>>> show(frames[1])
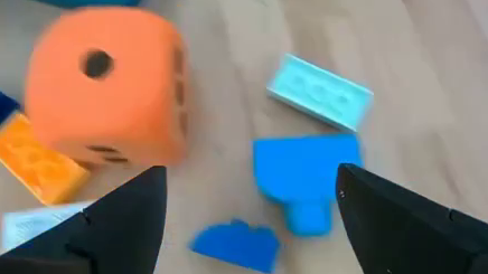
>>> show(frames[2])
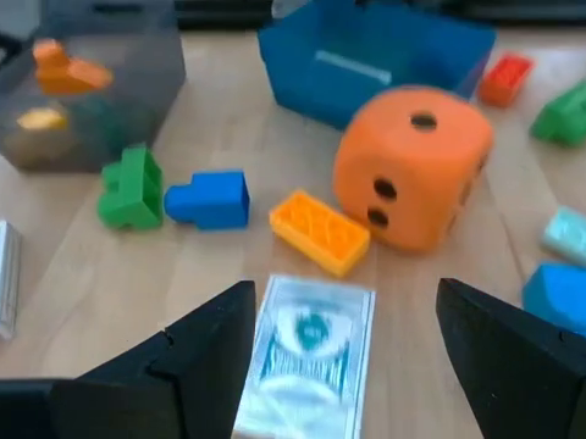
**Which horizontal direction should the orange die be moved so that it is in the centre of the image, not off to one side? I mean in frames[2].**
Left.

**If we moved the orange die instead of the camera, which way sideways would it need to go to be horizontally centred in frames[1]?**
Right.

